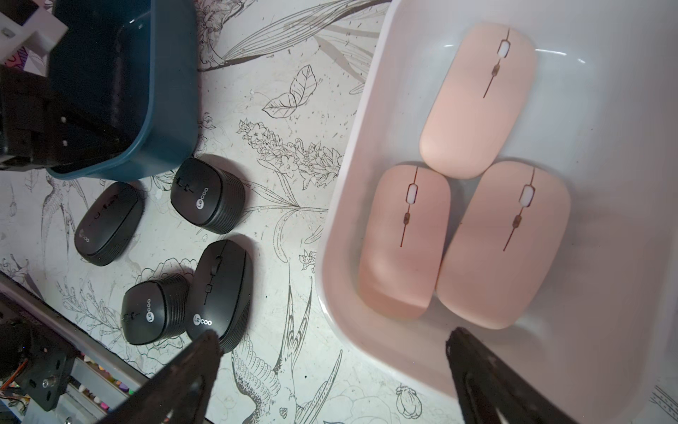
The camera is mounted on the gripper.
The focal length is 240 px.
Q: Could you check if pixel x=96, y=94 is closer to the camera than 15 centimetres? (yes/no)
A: No.
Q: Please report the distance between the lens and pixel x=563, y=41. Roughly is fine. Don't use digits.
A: Seventeen centimetres.
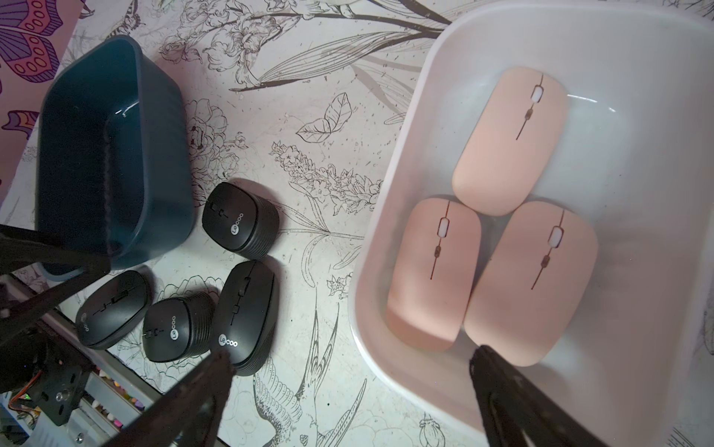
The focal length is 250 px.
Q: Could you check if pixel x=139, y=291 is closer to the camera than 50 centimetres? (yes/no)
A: Yes.
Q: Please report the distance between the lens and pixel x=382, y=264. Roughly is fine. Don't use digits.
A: Twenty centimetres.
